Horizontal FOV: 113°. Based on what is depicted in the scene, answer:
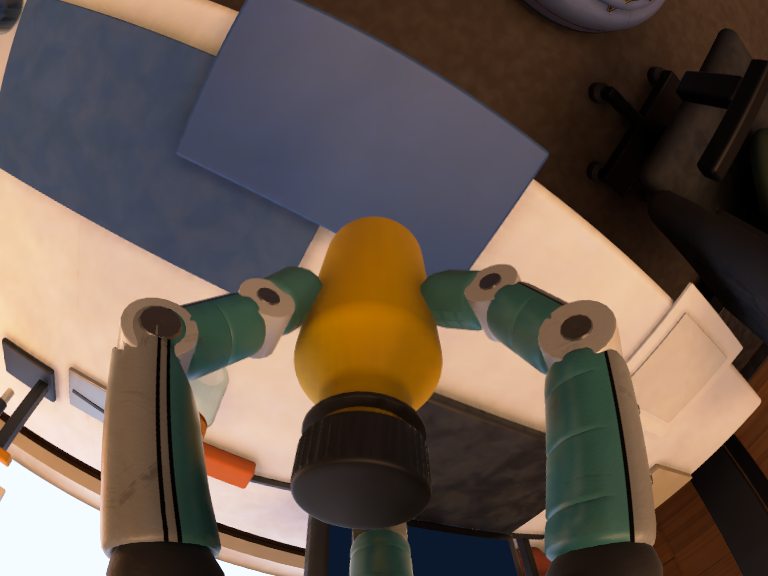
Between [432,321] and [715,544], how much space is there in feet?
7.624

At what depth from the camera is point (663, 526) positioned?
1477 mm

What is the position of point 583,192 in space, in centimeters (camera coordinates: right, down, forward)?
(65.6, -31.4, 114.4)

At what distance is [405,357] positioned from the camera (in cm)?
9.8

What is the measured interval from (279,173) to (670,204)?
2.225 feet

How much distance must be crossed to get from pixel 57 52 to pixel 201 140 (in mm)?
236

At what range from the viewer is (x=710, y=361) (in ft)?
1.769

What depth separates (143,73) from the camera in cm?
30.0

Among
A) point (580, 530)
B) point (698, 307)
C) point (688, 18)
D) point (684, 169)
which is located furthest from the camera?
point (688, 18)

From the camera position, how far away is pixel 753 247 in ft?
1.293

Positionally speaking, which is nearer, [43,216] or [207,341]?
[207,341]

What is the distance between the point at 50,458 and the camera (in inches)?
26.73

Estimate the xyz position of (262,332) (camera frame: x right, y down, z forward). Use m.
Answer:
(-0.031, 0.011, 0.095)

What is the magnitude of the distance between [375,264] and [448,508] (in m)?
0.687

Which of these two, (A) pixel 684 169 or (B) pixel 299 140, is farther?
(A) pixel 684 169

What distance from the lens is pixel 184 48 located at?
294 millimetres

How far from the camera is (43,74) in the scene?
0.277m

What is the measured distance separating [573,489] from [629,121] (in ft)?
4.200

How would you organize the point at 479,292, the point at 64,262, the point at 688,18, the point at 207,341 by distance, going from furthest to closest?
the point at 688,18 → the point at 64,262 → the point at 479,292 → the point at 207,341

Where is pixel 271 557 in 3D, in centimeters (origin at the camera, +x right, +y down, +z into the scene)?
(-30.2, 72.3, 84.5)

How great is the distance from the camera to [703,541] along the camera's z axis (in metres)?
1.212

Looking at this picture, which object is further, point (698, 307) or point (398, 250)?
point (698, 307)

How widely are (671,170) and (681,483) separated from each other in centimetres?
82.5
